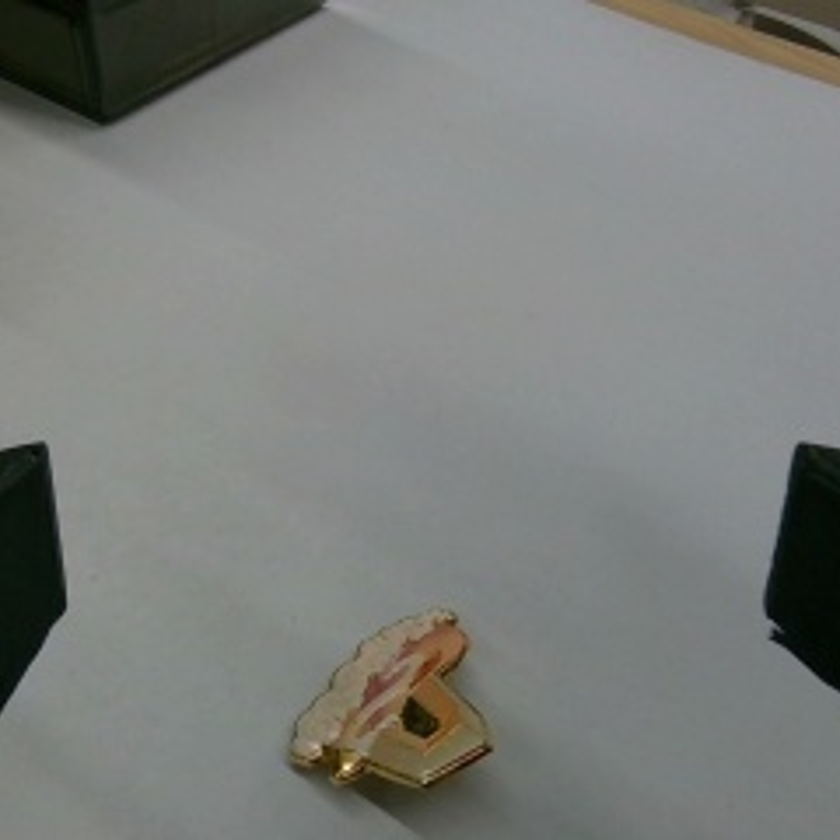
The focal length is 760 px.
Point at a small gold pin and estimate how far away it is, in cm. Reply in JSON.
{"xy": [390, 726], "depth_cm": 12.6}
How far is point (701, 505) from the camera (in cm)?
17.3
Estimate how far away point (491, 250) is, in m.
0.227
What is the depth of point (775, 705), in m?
0.144
